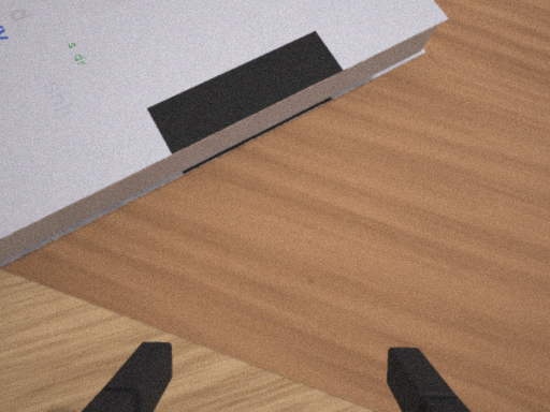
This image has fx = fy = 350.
Operator: The book at column 167, row 91 and the point at column 526, row 42: which of them is farther from the lens?
Robot: The point at column 526, row 42.
Operator: Tell me the distance from the camera to the point at column 92, row 192. (in meters)
Robot: ~0.124 m.
Operator: How far from the point at column 526, row 42 is the book at column 167, row 91 (meters)?
Robot: ~0.178 m.
Operator: How far off is the point at column 95, row 393 from whoever took this picture (meters)?
Robot: ~0.128 m.
Operator: Depth to the point at column 506, row 255, please. (in meters)
Robot: ~0.149 m.
Operator: Compute the norm of the vector from the point at column 254, row 411 to the point at column 506, row 255. (in meters)
Robot: ~0.120 m.
Operator: What's the z-distance of the point at column 331, row 295 from the camera (meters)?
Robot: ~0.141 m.
